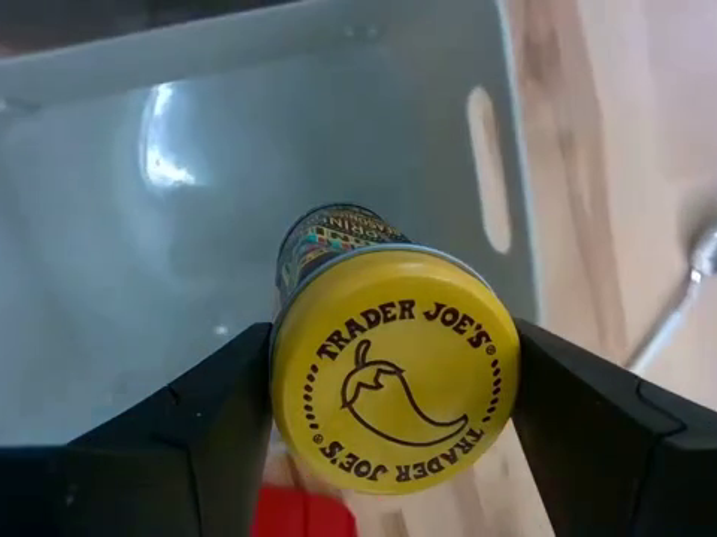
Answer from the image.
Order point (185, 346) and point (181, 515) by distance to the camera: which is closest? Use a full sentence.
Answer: Comparing point (185, 346) and point (181, 515), the smaller distance from the camera belongs to point (181, 515).
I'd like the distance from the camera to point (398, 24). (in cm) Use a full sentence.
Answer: The scene depth at point (398, 24) is 21.1 cm.
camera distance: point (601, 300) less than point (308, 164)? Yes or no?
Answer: No.
